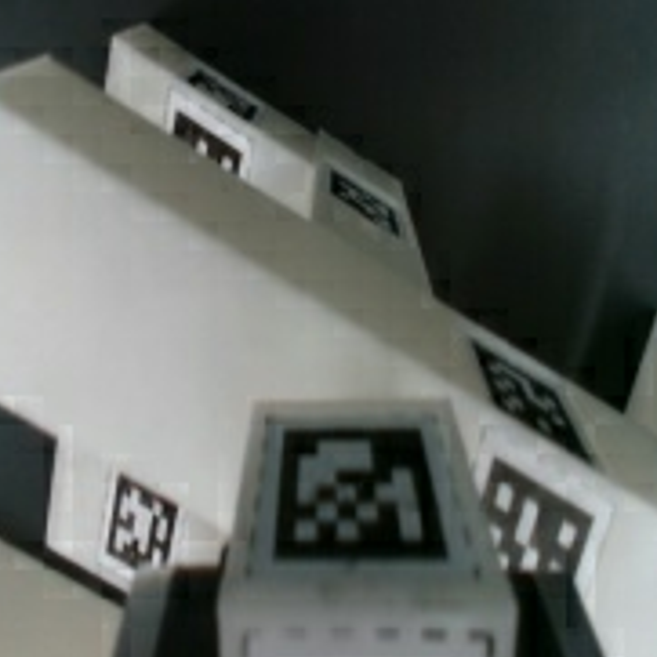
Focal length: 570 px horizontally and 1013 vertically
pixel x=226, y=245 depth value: 9.5cm
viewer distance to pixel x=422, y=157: 19.3cm
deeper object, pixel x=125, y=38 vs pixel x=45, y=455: Pixel x=45, y=455
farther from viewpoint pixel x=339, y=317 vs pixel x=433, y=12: Pixel x=433, y=12
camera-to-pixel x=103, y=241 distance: 9.2cm
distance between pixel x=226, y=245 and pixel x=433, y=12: 11.4cm
